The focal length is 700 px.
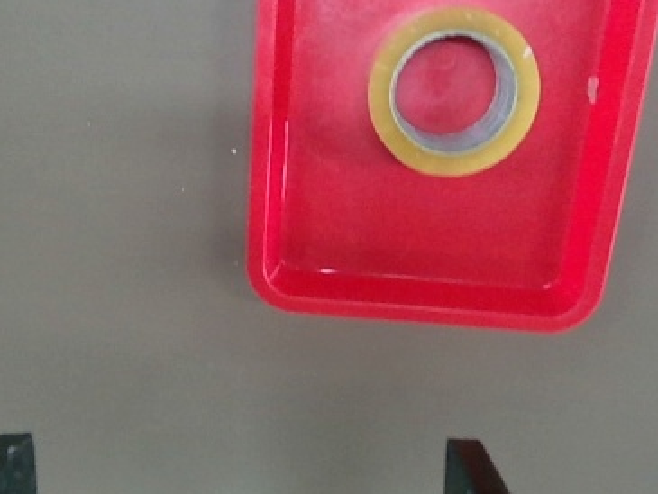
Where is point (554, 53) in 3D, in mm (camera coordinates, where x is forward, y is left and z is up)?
(491, -158, 137)

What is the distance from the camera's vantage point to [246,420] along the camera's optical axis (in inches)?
23.78

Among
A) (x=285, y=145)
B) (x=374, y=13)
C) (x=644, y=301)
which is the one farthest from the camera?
(x=644, y=301)

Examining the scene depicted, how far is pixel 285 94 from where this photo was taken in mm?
498

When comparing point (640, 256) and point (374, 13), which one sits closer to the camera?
point (374, 13)

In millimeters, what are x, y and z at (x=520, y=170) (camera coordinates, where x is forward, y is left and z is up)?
(522, -141, 57)

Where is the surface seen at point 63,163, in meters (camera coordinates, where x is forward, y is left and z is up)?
(0.526, 0.205, 0.065)

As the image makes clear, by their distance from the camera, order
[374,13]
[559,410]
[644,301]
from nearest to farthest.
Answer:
[374,13] → [644,301] → [559,410]

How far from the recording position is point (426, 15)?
456 mm

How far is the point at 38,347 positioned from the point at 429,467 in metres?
0.349

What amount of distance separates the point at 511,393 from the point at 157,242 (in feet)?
1.025

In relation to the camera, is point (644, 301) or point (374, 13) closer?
point (374, 13)

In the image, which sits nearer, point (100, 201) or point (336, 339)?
point (100, 201)

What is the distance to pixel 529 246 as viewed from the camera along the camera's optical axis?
0.542m

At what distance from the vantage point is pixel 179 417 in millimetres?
604

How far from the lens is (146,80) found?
50.3 cm

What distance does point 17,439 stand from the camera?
144mm

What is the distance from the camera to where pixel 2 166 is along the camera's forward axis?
0.528 meters

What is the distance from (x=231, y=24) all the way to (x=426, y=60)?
14.2 centimetres

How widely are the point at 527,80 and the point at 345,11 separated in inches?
5.27

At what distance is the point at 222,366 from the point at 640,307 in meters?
0.337

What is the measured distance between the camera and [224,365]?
0.585 m

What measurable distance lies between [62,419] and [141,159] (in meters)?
0.250
